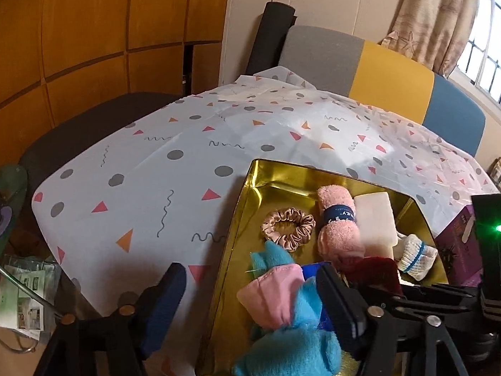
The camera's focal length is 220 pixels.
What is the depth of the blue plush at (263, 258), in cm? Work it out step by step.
True span: about 3.8 cm
Endpoints: (251, 263), (285, 249)
Span in pixels = sqrt((285 - 251)^2 + (263 - 249)^2) = 37 px
Depth = focal length * true span / span in pixels = 220 * 3.8 / 37 = 22.6 cm
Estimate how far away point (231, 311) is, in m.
0.199
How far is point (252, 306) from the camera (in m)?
0.180
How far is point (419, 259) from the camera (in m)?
0.217
